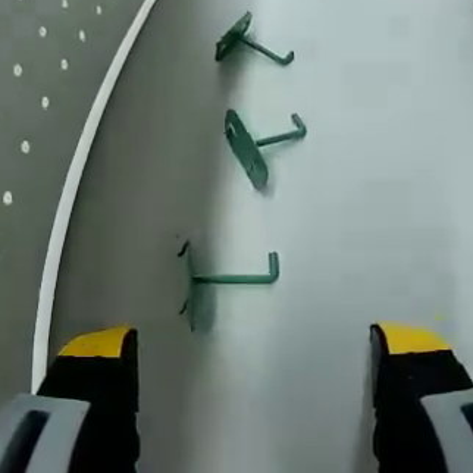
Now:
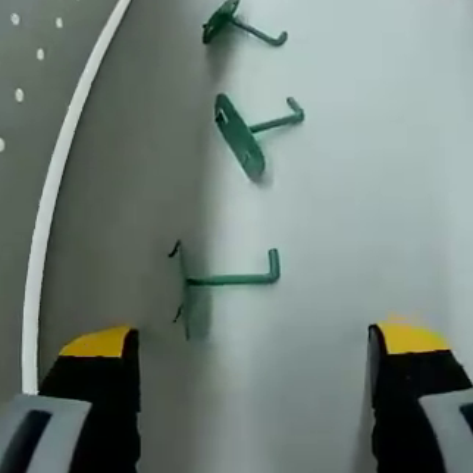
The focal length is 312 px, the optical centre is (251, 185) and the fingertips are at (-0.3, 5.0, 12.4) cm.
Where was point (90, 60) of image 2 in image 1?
[108, 72]
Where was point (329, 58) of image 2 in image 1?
[334, 75]
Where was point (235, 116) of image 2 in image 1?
[243, 131]
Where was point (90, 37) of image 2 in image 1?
[109, 50]
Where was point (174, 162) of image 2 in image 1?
[185, 170]
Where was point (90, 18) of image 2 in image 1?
[109, 33]
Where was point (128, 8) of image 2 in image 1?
[144, 25]
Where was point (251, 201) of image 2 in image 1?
[255, 208]
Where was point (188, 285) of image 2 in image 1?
[194, 283]
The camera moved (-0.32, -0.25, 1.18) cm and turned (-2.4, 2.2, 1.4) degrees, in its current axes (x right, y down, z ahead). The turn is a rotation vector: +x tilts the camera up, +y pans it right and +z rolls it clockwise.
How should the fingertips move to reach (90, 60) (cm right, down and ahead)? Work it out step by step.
Match in image 1: (108, 72)
Lens distortion: too large to triangulate
Estimated depth ~ 16.9 cm
Right of the camera ~ -10.3 cm
Down from the camera ~ -8.0 cm
Offset = (right, down, depth) - fingertips = (-10.3, -8.0, 16.9) - (-0.3, 5.0, 12.4) = (-10.0, -13.0, 4.5) cm
Between the fingers? no
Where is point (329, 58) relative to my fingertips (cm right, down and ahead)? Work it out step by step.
Match in image 1: (334, 75)
Lens distortion: too large to triangulate
Estimated depth ~ 17.3 cm
Right of the camera ~ 4.8 cm
Down from the camera ~ -7.7 cm
Offset = (right, down, depth) - fingertips = (4.8, -7.7, 17.3) - (-0.3, 5.0, 12.4) = (5.1, -12.7, 4.9) cm
Between the fingers? no
